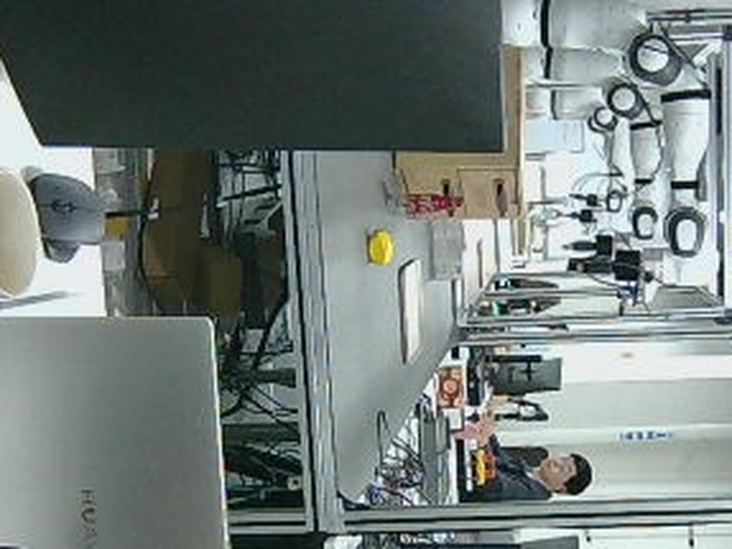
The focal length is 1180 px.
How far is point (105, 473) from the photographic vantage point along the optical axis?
33.42 inches

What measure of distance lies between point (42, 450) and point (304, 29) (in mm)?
348

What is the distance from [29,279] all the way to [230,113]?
0.18m

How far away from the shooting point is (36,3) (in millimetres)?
793

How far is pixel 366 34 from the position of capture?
2.527ft

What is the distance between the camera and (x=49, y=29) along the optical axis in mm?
806

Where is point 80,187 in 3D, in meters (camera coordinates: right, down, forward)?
(-0.207, -0.062, 0.899)

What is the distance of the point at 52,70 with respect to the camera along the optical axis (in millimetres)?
833

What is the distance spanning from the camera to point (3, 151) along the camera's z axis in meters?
0.90

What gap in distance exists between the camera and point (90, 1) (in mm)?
782

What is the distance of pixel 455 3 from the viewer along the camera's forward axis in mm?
745

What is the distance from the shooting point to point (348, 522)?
1796mm

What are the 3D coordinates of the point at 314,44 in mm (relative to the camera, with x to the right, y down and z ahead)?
(-32, -147, 783)

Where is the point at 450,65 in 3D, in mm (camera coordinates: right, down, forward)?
(55, -134, 774)

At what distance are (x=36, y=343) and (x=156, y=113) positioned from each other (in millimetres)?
180
